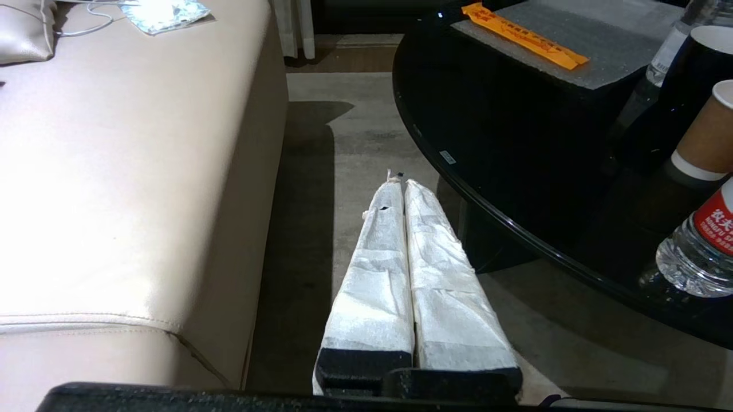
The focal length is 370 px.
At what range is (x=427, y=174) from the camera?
1064mm

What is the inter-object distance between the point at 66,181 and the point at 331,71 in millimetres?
1173

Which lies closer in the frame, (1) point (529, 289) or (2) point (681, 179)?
(2) point (681, 179)

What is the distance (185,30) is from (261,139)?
0.806 ft

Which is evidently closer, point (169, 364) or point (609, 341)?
point (169, 364)

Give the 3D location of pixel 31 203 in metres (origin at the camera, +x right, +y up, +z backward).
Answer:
(-0.371, 0.010, -0.410)

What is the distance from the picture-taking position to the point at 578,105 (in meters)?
0.550

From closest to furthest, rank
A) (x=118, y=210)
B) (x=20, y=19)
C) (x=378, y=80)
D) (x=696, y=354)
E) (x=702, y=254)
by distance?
(x=702, y=254), (x=118, y=210), (x=20, y=19), (x=696, y=354), (x=378, y=80)

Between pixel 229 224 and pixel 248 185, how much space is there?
10.6cm

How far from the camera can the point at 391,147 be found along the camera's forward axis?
1.142m

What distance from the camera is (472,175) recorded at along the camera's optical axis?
44.5 centimetres

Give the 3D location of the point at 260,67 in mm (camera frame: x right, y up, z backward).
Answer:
(-191, 265, -675)

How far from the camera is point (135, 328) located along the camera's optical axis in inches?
12.95

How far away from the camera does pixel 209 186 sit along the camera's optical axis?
443mm

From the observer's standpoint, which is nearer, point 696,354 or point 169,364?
point 169,364

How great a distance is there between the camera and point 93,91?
0.547 m

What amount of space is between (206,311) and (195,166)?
0.176 metres

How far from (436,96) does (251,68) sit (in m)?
0.313

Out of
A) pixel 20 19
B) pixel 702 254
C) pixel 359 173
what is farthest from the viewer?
pixel 359 173

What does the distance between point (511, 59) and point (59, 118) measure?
70.2cm

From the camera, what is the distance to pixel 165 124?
1.641 ft

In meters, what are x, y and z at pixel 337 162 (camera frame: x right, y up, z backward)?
(-0.084, 0.149, -1.100)

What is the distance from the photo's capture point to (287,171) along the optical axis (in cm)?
107.0
